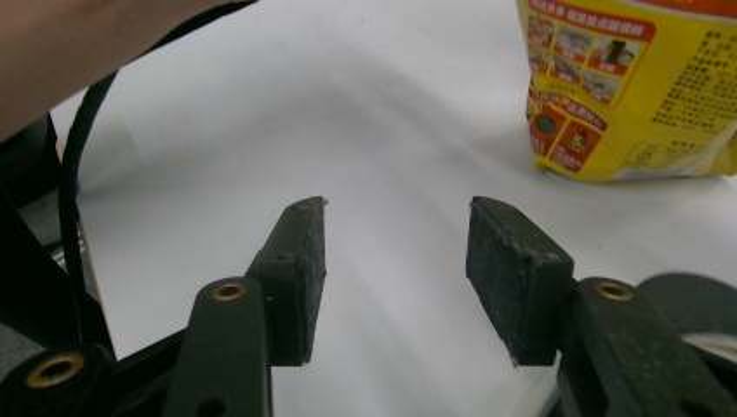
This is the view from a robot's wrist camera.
[request] Between the point at column 557, row 310 and the point at column 435, row 235, how much farther out is the latter?
Options: 13.6 cm | 40.1 cm | 23.3 cm | 69.0 cm
[reply] 13.6 cm
[request] What's the depth to the point at column 145, row 167?
Options: 27.9 cm | 48.3 cm
[reply] 27.9 cm
[request] Is the point at column 306, row 353 less than 10 cm out from the lens?
Options: Yes | No
[reply] Yes
[request] How far off is the point at column 306, row 353 from the point at column 75, row 103?
Options: 37.3 cm | 140.6 cm | 72.4 cm
[reply] 37.3 cm
